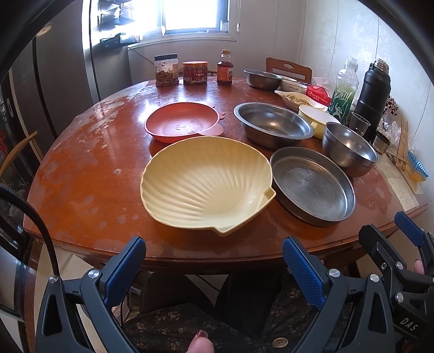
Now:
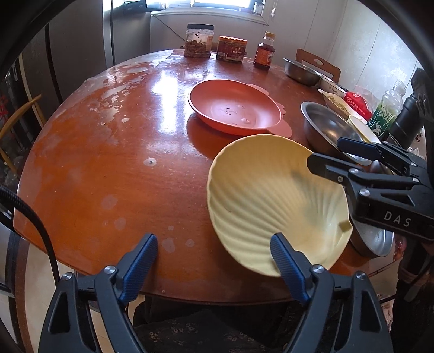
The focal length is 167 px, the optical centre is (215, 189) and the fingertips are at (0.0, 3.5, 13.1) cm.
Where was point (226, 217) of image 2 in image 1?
[158, 197]
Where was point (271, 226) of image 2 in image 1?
[194, 201]
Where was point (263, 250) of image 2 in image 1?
[187, 217]
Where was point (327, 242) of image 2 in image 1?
[250, 210]
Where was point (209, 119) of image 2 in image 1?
[159, 136]
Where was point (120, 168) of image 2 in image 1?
[97, 178]
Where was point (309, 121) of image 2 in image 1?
[238, 119]
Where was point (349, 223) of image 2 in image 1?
[272, 190]
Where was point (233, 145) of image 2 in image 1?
[165, 149]
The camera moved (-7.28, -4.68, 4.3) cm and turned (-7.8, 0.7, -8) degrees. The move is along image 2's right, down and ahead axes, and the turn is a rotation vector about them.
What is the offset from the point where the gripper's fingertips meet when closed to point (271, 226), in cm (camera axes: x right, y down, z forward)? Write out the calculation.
Match in image 1: (194, 201)
Lens distortion: small
Without the rotation = (194, 201) rotated by (7.8, -0.7, 8) degrees = (192, 175)
Parallax in x = 192 − 271 = -79 px
Pixels from centre = 192 − 215 = -23 px
Depth = (focal length × move right − pixels from centre × move ahead) ÷ parallax = (167 × (-7.28) − (-23) × 4.3) ÷ (-79) = (-1215.76 − (-98.9)) ÷ (-79) = -1116.86 ÷ (-79) = 14.1 cm
Right of the camera ≈ 5.0 cm
Down from the camera ≈ 3.3 cm
Offset = (right, down, depth) − fingertips = (5.0, 3.3, 14.1) − (0.0, 3.5, 13.1) = (5.0, -0.2, 1.0) cm
Between the fingers? no
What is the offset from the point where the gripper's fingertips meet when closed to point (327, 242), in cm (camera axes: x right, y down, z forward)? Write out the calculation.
Match in image 1: (250, 210)
Lens distortion: too large to triangulate
Depth ≈ 12.6 cm
Right of the camera ≈ 10.6 cm
Down from the camera ≈ 5.0 cm
Offset = (right, down, depth) − fingertips = (10.6, 5.0, 12.6) − (0.0, 3.5, 13.1) = (10.6, 1.5, -0.5) cm
Between the fingers? no
